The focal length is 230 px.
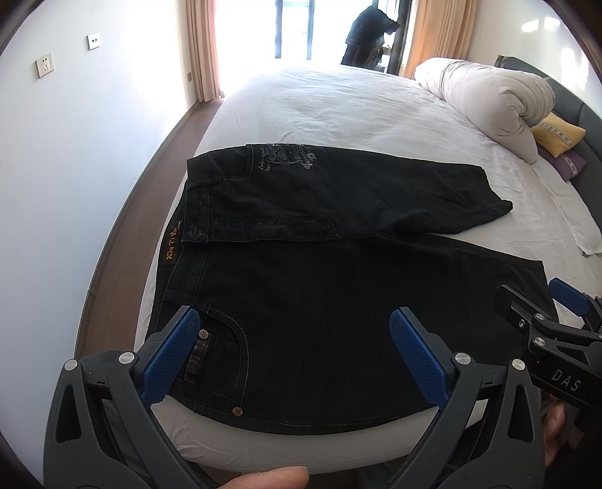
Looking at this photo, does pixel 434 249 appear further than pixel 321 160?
No

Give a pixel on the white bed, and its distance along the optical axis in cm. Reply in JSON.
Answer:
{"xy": [339, 109], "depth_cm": 61.2}

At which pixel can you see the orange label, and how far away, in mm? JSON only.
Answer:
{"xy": [172, 252], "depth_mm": 284}

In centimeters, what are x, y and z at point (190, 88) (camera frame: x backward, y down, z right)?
(-173.3, -154.6, -105.2)

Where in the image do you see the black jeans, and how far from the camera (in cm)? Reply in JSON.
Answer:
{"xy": [339, 301], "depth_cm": 26.2}

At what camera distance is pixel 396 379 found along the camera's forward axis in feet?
0.688

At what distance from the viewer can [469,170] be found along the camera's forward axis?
18.96 inches

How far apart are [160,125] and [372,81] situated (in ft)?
4.955

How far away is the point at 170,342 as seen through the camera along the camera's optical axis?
78 mm

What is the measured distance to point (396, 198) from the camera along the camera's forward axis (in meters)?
0.373

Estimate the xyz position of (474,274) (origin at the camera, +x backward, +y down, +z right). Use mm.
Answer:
(-290, 47, 285)

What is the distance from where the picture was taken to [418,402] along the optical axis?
0.191 metres

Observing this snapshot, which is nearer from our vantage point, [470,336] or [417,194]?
[470,336]

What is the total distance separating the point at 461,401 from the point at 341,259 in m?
0.249

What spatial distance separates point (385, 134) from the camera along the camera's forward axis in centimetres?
54.0

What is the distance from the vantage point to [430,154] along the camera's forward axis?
51.3 centimetres

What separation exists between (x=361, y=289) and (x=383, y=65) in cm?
297.1

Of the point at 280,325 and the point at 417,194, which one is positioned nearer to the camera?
the point at 280,325

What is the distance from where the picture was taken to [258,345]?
0.745 feet

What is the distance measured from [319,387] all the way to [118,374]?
203mm
